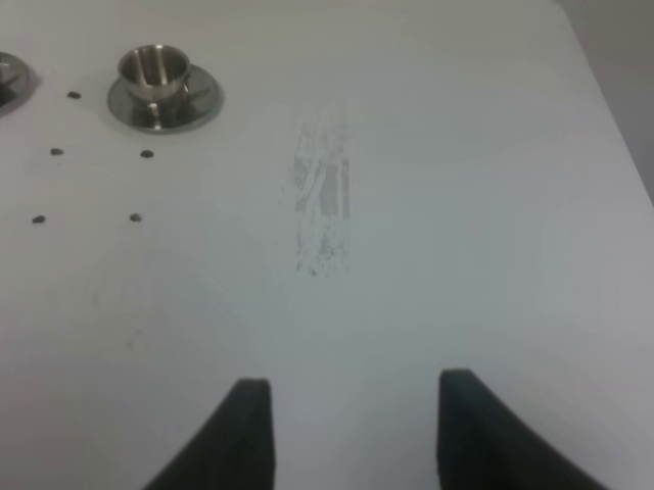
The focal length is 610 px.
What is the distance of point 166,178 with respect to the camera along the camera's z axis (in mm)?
491

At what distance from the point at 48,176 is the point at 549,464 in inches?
18.95

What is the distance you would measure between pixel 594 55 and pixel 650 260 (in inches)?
10.42

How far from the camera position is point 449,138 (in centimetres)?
53.5

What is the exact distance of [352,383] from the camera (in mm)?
381

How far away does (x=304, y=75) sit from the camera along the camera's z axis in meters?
0.587

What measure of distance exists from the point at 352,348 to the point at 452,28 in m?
0.406

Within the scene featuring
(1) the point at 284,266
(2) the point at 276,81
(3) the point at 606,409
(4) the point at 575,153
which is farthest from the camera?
(2) the point at 276,81

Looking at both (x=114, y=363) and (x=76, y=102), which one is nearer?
(x=114, y=363)

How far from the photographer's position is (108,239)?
449mm

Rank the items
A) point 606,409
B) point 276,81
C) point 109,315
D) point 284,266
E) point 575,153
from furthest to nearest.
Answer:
point 276,81 → point 575,153 → point 284,266 → point 109,315 → point 606,409

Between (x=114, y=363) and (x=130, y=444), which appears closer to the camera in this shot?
(x=130, y=444)

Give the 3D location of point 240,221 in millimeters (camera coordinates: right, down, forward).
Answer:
(-63, -21, 464)

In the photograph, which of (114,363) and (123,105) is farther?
(123,105)

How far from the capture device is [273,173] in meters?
0.499

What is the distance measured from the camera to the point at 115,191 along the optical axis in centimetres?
48.0

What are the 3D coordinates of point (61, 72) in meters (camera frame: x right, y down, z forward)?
(-0.242, -0.162, 0.574)

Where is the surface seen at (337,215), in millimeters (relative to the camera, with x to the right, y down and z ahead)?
(10, -25, 470)

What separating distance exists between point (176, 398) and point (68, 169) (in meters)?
0.226

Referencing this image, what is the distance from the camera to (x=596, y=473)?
351 millimetres

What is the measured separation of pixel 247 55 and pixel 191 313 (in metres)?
0.304

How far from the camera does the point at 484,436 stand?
9.0cm

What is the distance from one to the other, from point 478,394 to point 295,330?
0.995ft
